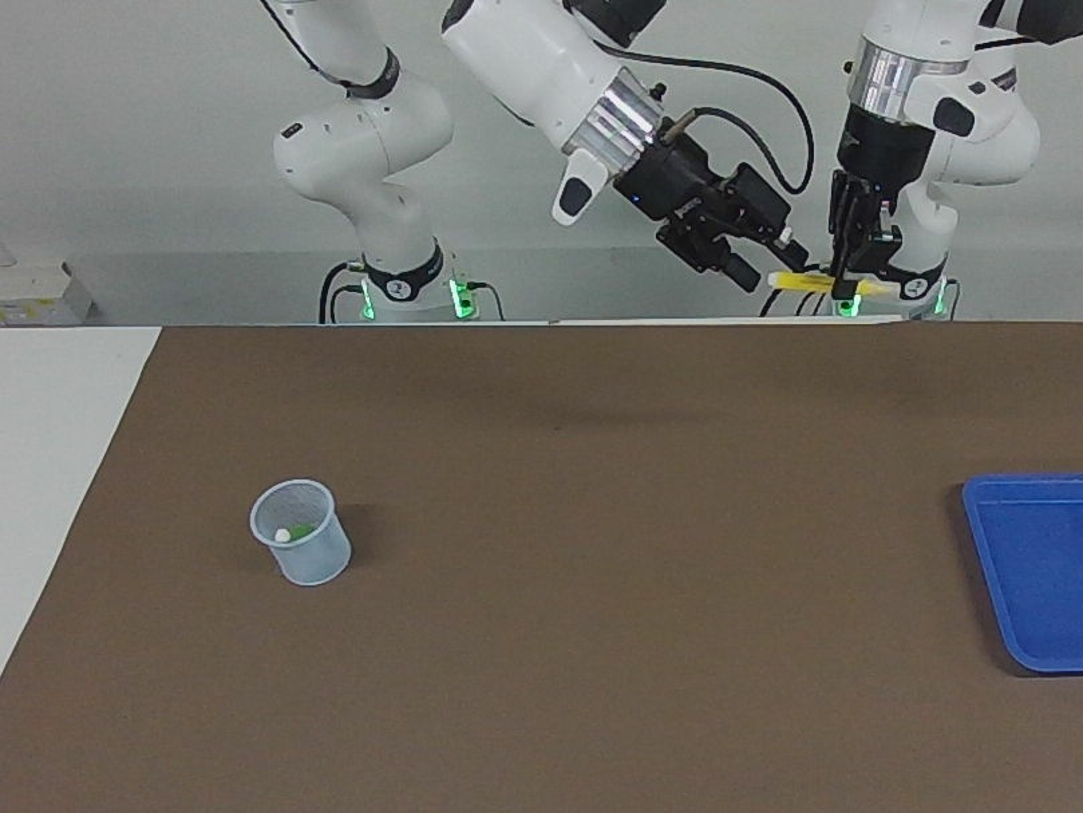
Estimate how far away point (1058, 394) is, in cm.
117.2
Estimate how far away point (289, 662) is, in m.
0.922
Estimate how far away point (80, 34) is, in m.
1.465
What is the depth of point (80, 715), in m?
0.883
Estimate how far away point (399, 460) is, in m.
1.091
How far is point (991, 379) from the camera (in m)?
1.185
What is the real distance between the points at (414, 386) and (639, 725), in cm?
58.6
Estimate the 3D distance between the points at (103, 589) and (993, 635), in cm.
103.8
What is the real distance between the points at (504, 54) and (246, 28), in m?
1.166
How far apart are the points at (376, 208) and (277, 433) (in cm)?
34.4
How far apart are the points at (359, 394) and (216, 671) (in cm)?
41.5
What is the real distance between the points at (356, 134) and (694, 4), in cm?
72.5
